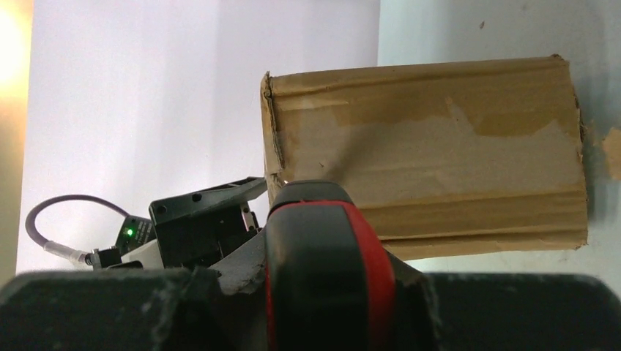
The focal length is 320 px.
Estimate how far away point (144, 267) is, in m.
0.28
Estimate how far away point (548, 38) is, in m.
0.26
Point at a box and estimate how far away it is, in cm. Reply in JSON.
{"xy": [445, 140], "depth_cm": 19.9}
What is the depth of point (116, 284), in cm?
4.0
